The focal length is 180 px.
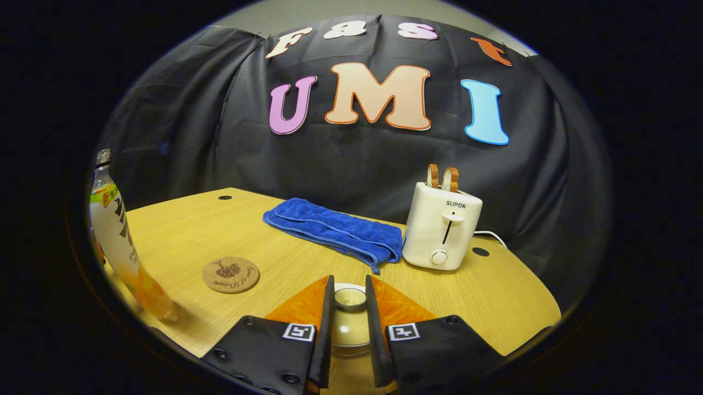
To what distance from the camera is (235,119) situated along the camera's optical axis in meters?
0.701

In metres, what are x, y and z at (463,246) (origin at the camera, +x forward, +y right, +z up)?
(0.270, 0.206, -0.092)

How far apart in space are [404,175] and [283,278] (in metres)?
0.509

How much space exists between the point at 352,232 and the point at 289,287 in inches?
7.62

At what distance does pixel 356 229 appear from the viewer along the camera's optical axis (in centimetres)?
38.9

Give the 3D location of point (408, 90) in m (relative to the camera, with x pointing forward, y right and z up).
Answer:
(0.486, 0.204, 0.461)

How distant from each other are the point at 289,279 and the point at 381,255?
168mm

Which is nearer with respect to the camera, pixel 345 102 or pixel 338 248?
pixel 338 248

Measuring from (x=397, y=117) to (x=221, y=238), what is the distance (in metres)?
0.659

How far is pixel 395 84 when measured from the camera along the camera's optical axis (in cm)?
49.1

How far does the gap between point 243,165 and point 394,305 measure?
975 mm

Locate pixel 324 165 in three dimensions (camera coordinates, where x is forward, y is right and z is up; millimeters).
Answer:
(660, -108, 163)

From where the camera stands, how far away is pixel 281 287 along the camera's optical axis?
8.20 inches

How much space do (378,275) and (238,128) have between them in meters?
0.999

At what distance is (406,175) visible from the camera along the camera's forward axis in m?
0.575

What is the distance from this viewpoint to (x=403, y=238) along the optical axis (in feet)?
1.311

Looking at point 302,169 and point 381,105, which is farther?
point 302,169

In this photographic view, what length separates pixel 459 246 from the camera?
27.0 cm

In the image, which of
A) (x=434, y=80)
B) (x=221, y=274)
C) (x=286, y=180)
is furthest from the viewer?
(x=286, y=180)

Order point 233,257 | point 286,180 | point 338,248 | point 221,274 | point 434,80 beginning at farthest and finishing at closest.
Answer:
point 286,180
point 434,80
point 338,248
point 233,257
point 221,274

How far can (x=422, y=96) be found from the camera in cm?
48.0

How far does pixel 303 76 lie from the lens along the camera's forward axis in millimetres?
589

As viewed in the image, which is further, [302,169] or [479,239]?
[302,169]
